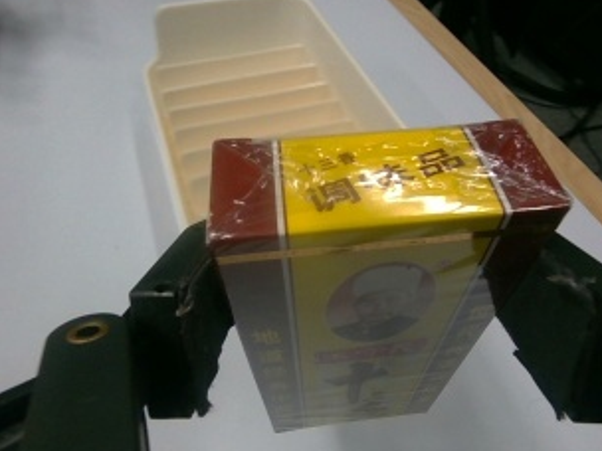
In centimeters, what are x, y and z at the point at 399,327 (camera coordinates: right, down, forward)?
(2.0, 2.1, 8.7)

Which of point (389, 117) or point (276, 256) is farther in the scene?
point (389, 117)

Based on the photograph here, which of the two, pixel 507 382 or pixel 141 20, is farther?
pixel 141 20

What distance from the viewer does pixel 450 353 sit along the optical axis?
102mm

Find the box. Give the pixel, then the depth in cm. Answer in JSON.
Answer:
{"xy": [369, 277], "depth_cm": 7.1}

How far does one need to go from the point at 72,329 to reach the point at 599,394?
0.09 meters

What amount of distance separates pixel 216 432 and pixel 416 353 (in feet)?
0.60

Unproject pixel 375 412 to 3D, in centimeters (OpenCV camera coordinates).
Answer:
(2.7, 6.8, 15.4)

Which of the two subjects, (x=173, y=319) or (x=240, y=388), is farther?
(x=240, y=388)

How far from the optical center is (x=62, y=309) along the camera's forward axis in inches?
11.07

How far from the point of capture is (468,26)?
1.49 m

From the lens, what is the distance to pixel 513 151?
0.07 meters

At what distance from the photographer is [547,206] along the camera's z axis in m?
0.06

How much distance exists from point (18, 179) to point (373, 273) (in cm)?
36.2

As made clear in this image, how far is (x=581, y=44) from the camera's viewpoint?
4.495 ft

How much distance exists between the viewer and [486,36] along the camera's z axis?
4.540 feet

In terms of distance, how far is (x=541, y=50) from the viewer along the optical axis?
1.52 metres

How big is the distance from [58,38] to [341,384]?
0.50m
